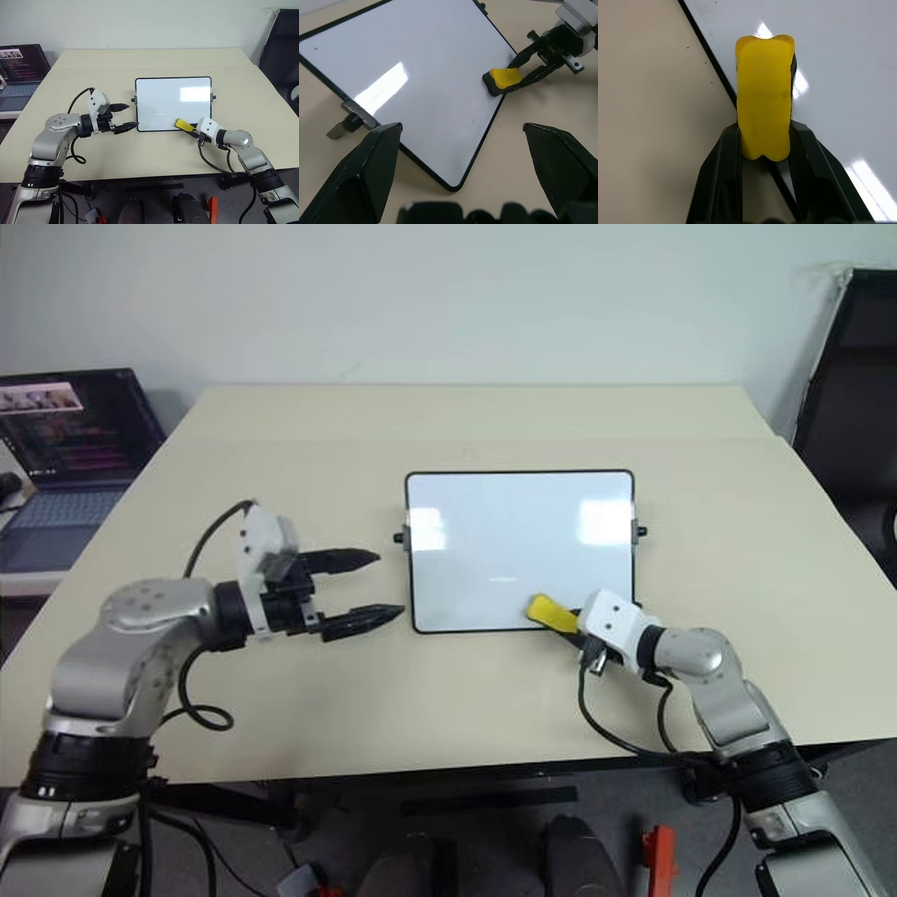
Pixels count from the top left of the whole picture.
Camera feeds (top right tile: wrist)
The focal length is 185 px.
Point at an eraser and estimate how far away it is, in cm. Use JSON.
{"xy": [763, 107], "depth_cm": 8.6}
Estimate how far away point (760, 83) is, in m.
0.088
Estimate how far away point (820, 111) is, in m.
0.110
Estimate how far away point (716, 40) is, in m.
0.130
